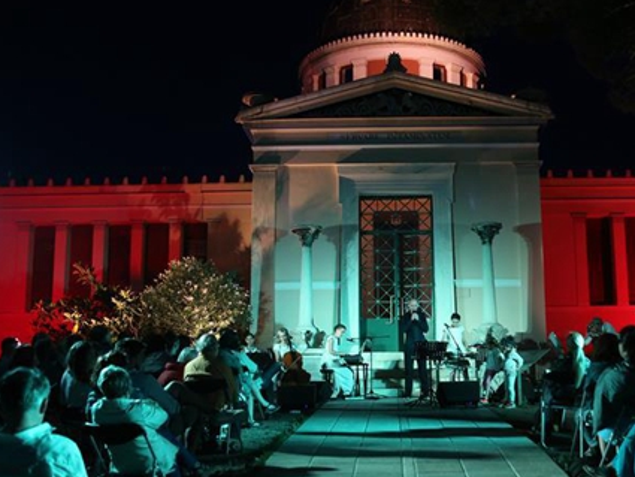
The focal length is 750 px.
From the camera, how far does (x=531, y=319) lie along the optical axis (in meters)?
17.2

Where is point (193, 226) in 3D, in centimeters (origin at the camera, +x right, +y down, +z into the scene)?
(-376, -36, 2322)

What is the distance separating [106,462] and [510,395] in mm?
8092

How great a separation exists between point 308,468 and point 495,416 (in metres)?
4.55

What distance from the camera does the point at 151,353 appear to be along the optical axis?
8.02m

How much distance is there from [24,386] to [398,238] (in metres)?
15.3

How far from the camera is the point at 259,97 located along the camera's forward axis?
18.8 m

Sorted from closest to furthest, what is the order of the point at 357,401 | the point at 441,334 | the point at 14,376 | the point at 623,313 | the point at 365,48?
the point at 14,376 < the point at 357,401 < the point at 441,334 < the point at 623,313 < the point at 365,48

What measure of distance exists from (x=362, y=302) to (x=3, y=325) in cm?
1138

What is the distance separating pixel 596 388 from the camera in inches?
228

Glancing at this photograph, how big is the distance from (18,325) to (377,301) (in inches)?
442

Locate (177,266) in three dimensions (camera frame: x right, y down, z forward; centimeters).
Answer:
(-324, 66, 1765)

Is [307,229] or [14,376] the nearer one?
[14,376]

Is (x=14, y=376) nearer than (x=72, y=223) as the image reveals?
Yes

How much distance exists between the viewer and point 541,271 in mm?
17368

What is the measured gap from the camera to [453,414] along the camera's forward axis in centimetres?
1063

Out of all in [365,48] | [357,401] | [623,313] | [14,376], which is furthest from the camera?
[365,48]

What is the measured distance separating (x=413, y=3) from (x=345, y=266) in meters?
11.6

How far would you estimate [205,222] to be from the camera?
22910mm

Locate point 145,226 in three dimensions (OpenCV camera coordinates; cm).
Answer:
(-523, -36, 2341)

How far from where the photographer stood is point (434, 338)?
17.2 metres

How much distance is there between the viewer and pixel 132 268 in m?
22.8
